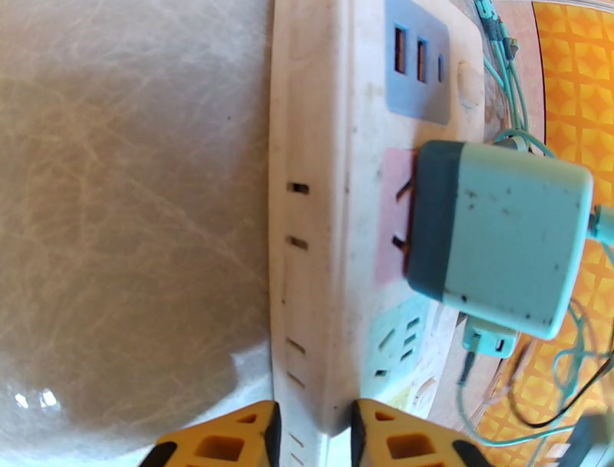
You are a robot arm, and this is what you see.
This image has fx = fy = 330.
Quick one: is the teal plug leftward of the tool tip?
No

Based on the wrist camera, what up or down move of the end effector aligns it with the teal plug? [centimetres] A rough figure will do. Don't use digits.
Up by six centimetres

